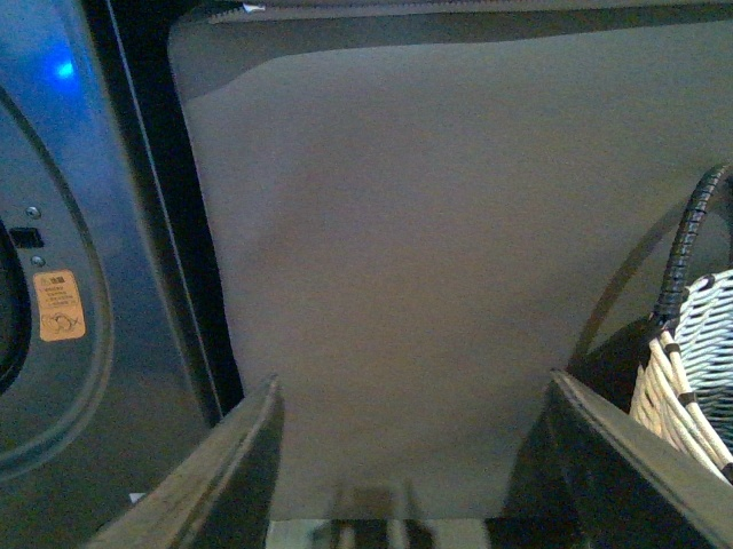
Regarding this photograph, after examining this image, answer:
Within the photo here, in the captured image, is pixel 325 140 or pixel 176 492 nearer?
pixel 176 492

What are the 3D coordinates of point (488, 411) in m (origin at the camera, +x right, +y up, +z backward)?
(0.113, -0.123, -0.424)

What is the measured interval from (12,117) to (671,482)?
0.36m

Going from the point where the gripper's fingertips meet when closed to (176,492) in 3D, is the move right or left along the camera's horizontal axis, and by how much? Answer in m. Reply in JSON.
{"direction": "left", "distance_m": 0.035}

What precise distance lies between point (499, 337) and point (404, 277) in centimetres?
10.1

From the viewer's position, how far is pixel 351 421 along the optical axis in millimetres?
438

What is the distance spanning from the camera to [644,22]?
0.26m

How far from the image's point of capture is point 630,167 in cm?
30.4

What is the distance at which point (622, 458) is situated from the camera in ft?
0.25

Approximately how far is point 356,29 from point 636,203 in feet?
0.73

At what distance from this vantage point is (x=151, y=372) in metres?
0.38

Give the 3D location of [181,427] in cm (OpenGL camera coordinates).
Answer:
(-17.0, -13.5, -41.6)

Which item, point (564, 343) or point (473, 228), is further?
point (564, 343)

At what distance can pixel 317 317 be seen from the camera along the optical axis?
37.4cm

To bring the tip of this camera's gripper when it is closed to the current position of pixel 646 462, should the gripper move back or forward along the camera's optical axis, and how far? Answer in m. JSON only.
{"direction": "back", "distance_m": 0.029}

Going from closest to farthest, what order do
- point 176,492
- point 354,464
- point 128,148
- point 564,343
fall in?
point 176,492
point 128,148
point 564,343
point 354,464

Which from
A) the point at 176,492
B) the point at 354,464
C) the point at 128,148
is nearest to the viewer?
the point at 176,492

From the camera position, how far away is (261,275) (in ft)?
1.17

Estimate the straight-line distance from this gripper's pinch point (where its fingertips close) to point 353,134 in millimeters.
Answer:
226

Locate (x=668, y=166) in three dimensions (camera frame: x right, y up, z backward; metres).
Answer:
(0.203, 0.077, -0.304)

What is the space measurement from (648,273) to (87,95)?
403 millimetres

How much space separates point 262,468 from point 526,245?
0.960 feet

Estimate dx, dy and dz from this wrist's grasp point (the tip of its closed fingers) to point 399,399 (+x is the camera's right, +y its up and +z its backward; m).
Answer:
(0.022, -0.088, -0.319)

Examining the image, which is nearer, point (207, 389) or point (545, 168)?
point (545, 168)

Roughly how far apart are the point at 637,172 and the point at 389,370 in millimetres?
242

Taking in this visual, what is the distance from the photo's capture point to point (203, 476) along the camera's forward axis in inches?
2.67

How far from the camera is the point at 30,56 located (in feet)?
0.84
